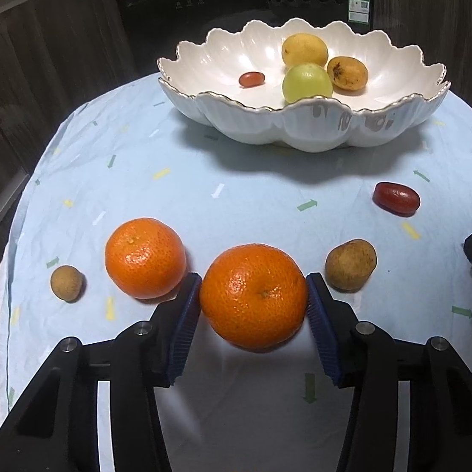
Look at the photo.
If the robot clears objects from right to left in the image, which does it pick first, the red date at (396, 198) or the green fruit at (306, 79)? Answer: the red date
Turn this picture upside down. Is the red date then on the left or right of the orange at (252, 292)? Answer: left
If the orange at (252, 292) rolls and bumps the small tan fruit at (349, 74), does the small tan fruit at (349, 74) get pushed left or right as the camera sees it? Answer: right
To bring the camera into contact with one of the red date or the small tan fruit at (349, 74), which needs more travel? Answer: the small tan fruit
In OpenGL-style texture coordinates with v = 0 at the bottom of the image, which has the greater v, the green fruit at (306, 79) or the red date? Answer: the green fruit
